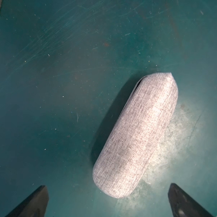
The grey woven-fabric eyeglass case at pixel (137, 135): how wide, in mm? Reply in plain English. Something like 59mm.
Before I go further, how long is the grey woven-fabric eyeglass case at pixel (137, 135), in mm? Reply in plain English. I'd guess 162mm.
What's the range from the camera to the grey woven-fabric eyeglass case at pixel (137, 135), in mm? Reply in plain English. It's about 147mm away.
